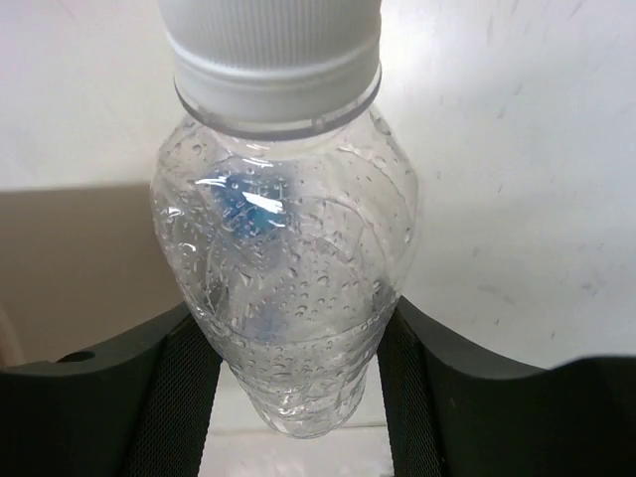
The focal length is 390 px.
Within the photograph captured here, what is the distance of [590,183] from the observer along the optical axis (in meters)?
0.339

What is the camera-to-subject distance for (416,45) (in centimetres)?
35.2

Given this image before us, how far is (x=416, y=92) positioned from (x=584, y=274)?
0.751ft

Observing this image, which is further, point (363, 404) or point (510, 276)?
point (363, 404)

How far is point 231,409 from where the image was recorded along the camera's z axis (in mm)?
501

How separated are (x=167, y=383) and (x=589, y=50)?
0.397m

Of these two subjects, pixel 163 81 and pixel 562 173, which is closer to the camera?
pixel 562 173

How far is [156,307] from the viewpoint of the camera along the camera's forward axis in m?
0.328

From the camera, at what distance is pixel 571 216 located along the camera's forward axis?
1.143ft

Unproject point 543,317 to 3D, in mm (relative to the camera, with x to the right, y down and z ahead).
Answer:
(218, 71, 374)

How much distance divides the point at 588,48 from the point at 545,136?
75 millimetres

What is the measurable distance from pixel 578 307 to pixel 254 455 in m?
0.418

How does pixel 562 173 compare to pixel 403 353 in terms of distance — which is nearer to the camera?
pixel 403 353

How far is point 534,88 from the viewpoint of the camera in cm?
33.5

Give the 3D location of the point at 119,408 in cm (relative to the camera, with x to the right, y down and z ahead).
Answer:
(-3.5, 2.9, 6.7)

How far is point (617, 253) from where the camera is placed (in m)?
0.345

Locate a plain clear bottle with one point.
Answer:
(288, 268)

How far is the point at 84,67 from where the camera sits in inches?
17.60
